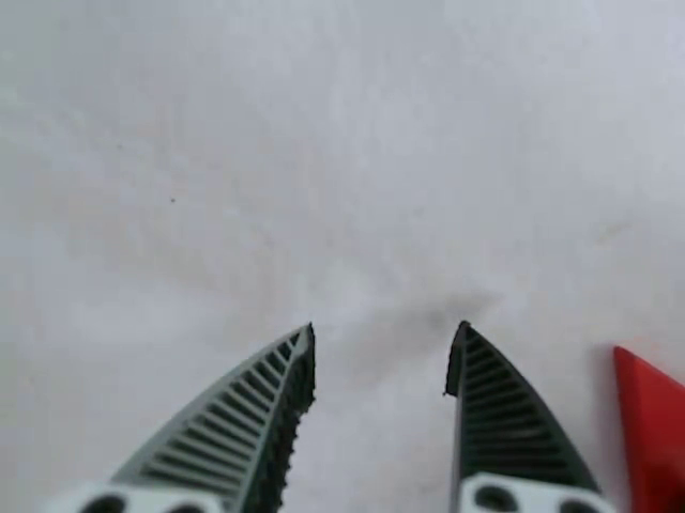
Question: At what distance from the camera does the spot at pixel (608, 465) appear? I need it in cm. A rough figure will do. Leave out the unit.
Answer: 14

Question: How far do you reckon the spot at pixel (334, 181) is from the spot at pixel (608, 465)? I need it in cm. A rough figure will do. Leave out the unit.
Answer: 12

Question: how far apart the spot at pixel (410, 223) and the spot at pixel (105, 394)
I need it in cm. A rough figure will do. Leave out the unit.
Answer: 10

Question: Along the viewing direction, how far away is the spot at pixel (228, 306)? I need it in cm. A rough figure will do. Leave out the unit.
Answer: 13

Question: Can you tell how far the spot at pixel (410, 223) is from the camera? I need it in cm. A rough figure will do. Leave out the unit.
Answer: 13

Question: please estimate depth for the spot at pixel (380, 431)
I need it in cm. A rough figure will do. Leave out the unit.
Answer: 14

